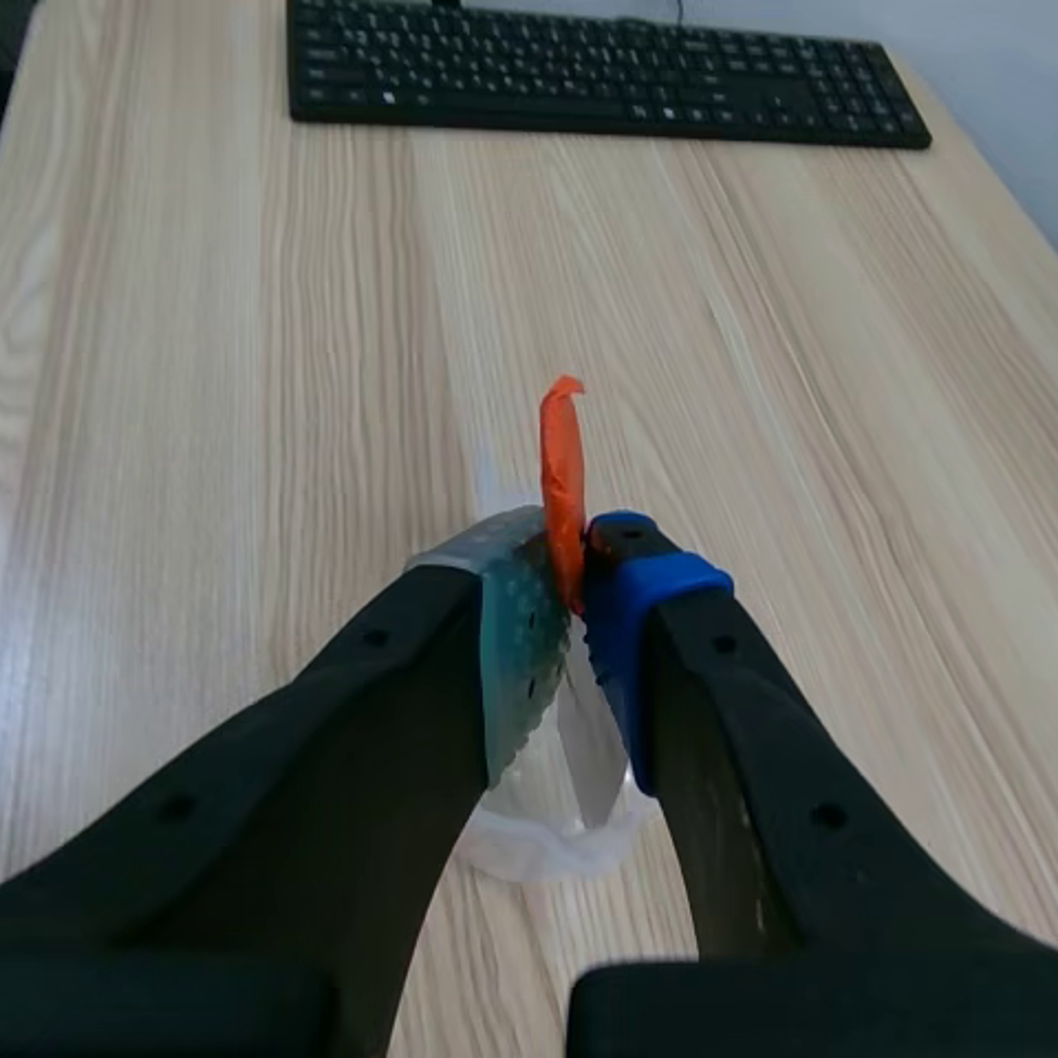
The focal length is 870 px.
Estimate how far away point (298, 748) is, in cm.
7.1
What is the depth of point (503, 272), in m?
0.440
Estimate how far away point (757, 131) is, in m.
0.550
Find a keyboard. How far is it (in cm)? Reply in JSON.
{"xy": [369, 60], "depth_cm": 50.5}
